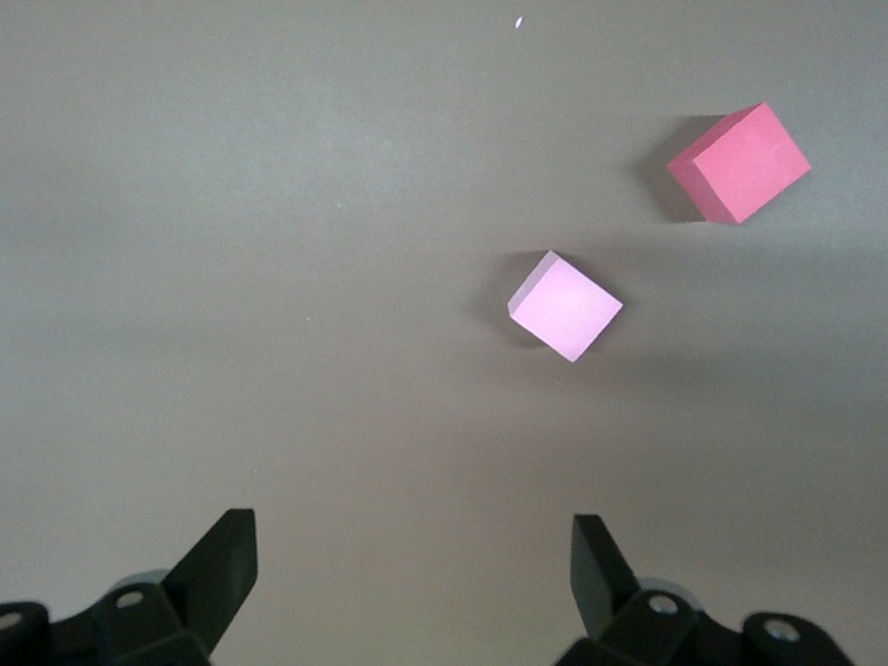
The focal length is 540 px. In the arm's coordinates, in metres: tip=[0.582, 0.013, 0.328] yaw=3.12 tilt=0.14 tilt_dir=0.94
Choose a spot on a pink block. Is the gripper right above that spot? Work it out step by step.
Pink block: at (747, 158)
Where the gripper would land: (467, 331)
Gap right in the picture ≈ 0.205 m
Gap up in the picture ≈ 0.138 m
Picture right, in the arm's axes = (cos(yaw), sin(yaw)) = (cos(3.12), sin(3.12)) = (-1.000, 0.022)
Picture up, in the arm's axes = (-sin(yaw), cos(yaw)) = (-0.022, -1.000)
Move = gap right × picture right + gap up × picture up = 0.205 × (-1.000, 0.022) + 0.138 × (-0.022, -1.000) = (-0.208, -0.133) m
Target = tip + move = (0.582, 0.013) + (-0.208, -0.133) = (0.374, -0.120) m
Distance to move = √((-0.208)² + (-0.133)²) = 0.247 m
Lined up (within 0.02 m)? 0.247 ≥ 0.02, so no
